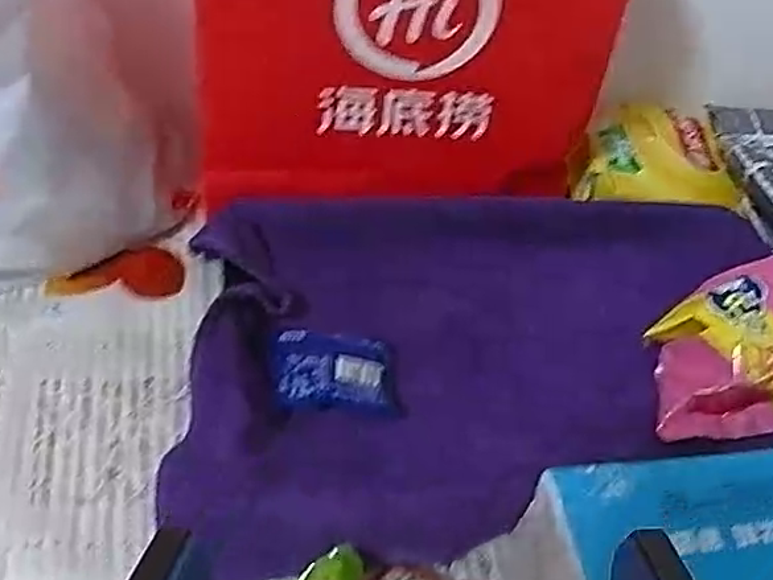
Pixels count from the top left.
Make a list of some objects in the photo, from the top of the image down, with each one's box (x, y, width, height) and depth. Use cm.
yellow snack bag: [572, 104, 171, 106]; 52.4 cm
small blue packet: [271, 329, 127, 86]; 37.4 cm

